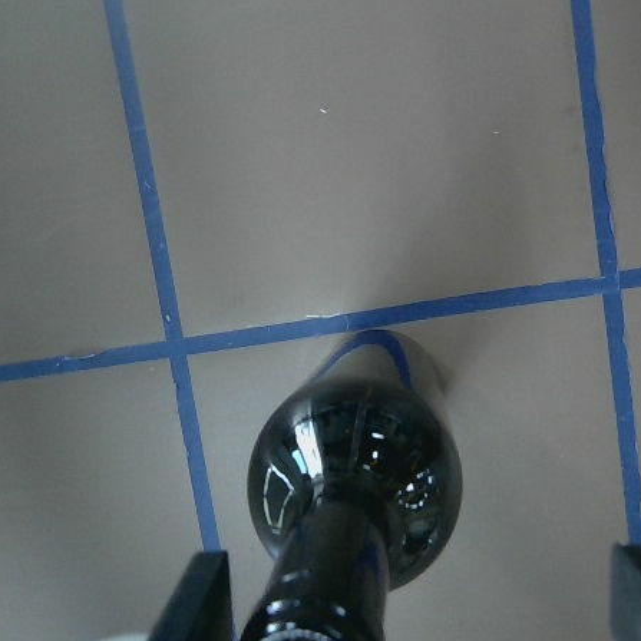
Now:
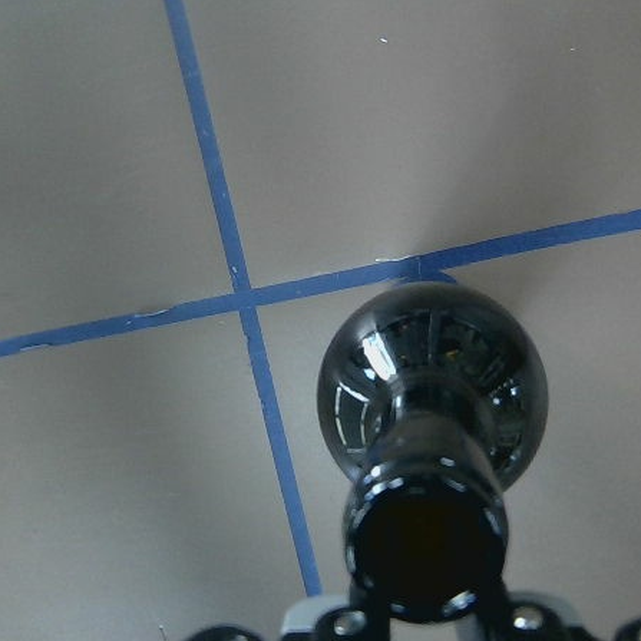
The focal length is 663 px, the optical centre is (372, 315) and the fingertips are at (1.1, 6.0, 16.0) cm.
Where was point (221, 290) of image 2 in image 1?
[153, 337]
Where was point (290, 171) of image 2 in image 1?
[228, 227]
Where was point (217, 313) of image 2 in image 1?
[148, 359]
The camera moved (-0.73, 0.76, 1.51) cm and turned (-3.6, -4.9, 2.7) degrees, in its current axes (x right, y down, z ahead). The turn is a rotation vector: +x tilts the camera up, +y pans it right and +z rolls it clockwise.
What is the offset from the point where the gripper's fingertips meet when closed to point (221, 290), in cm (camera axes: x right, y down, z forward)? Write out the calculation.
Match in image 1: (153, 337)
Lens distortion: small
With the camera's turn undone = (153, 337) rotated by (3.6, 4.9, -2.7) degrees = (215, 304)
Disparity in y = 304 - 290 = 14 px
Pixels from centre = 304 - 315 = -11 px
Depth = (focal length · move down - pixels from centre · move ahead) / disparity = (663 · 0.76 - (-11) · 1.51) / 14 = (503.88 - (-16.61)) / 14 = 520.49 / 14 = 37.2 cm
Right of the camera = (x - centre x) · depth / focal length = (221 - 372) · 37.2 / 663 = -8.5 cm
Down from the camera = (y - centre y) · depth / focal length = (290 - 315) · 37.2 / 663 = -1.4 cm
Offset = (right, down, depth) - fingertips = (-8.5, -1.4, 37.2) - (1.1, 6.0, 16.0) = (-9.6, -7.4, 21.2) cm
Between the fingers? no
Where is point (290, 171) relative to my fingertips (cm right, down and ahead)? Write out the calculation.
Match in image 1: (228, 227)
Lens distortion: small
With the camera's turn undone = (228, 227) rotated by (3.6, 4.9, -2.7) degrees = (280, 191)
Disparity in y = 191 - 171 = 20 px
Pixels from centre = 191 - 315 = -124 px
Depth = (focal length · move down - pixels from centre · move ahead) / disparity = (663 · 0.76 - (-124) · 1.51) / 20 = (503.88 - (-187.24)) / 20 = 691.12 / 20 = 34.6 cm
Right of the camera = (x - centre x) · depth / focal length = (290 - 372) · 34.6 / 663 = -4.3 cm
Down from the camera = (y - centre y) · depth / focal length = (171 - 315) · 34.6 / 663 = -7.5 cm
Offset = (right, down, depth) - fingertips = (-4.3, -7.5, 34.6) - (1.1, 6.0, 16.0) = (-5.4, -13.5, 18.6) cm
Between the fingers? no
